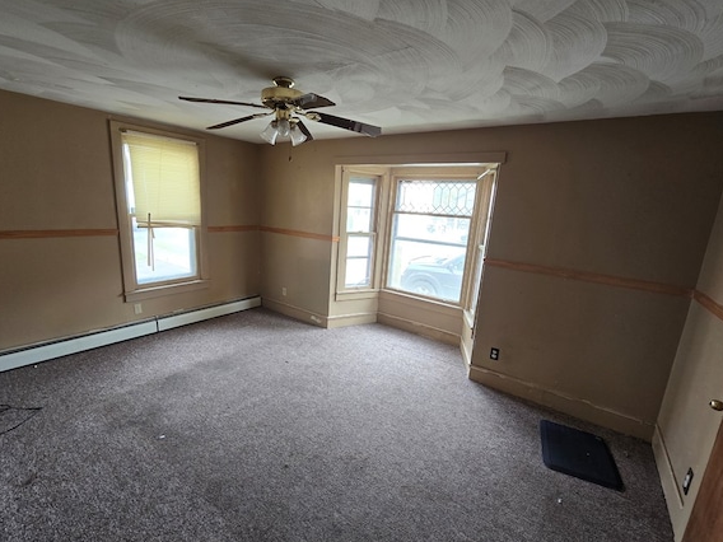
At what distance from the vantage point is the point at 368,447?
87.2 inches

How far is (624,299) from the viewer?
249 centimetres

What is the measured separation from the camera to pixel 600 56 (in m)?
1.55

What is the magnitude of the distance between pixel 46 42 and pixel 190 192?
229 centimetres

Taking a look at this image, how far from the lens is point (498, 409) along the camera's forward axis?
9.08 feet

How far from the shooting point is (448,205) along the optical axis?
396 centimetres

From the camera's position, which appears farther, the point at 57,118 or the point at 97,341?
the point at 97,341

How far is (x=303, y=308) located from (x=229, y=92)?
2786 mm

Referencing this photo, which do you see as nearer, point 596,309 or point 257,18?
point 257,18

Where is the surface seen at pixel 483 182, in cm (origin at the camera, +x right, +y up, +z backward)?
(133, 97, -366)

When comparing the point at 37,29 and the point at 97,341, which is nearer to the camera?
the point at 37,29

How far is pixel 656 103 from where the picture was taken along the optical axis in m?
2.08

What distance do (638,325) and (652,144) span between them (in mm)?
1271

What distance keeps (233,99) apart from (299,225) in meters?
1.97

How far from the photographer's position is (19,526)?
4.92 ft

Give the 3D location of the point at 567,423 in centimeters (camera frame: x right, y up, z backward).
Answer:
(162, -121, -265)

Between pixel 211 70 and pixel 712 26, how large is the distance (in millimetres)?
2259

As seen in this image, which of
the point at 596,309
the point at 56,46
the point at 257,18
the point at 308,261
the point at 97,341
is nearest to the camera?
the point at 257,18

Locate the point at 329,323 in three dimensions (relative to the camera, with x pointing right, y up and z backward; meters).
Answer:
(-0.43, -0.69, -4.22)

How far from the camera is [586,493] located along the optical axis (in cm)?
198

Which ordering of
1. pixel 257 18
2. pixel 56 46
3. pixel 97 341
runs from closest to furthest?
pixel 257 18, pixel 56 46, pixel 97 341

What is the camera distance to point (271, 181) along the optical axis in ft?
14.7

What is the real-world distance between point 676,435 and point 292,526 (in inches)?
93.3
